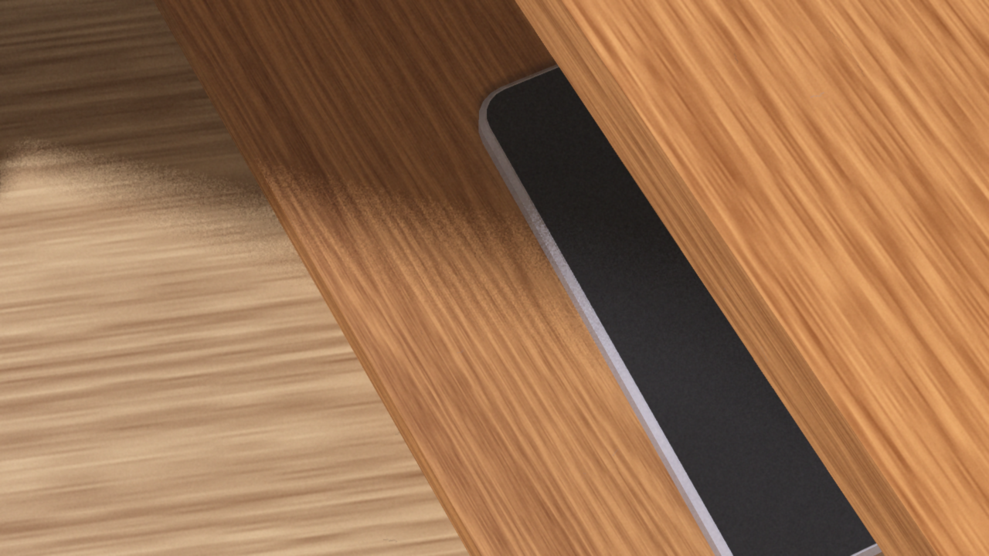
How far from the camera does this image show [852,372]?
0.235 metres

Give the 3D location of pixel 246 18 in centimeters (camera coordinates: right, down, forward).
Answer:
(-6.6, -6.9, 55.5)

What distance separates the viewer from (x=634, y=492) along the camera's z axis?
49.3cm

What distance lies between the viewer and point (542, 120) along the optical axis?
531mm

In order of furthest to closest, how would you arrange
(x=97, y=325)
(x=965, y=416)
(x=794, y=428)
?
(x=97, y=325) → (x=794, y=428) → (x=965, y=416)

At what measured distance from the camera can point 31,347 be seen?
0.525 m

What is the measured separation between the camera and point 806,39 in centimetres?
25.6

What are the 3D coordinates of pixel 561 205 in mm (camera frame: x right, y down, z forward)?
(17, -18, 520)

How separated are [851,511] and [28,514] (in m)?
0.197

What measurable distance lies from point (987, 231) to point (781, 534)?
9.65 inches

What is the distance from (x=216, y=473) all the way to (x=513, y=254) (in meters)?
0.092

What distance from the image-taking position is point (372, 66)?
54.8 cm

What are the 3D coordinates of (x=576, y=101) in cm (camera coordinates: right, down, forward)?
(2.1, -4.5, 53.4)

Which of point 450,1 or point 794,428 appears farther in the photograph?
point 450,1

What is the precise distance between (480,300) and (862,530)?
0.109 meters

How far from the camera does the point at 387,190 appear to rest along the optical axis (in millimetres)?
531

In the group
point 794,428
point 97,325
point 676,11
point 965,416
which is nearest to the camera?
point 965,416

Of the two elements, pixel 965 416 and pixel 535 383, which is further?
pixel 535 383

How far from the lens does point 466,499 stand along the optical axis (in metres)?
0.492

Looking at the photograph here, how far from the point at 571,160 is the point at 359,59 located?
66 millimetres

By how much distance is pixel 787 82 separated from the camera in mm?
253

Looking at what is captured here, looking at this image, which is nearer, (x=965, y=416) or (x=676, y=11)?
(x=965, y=416)
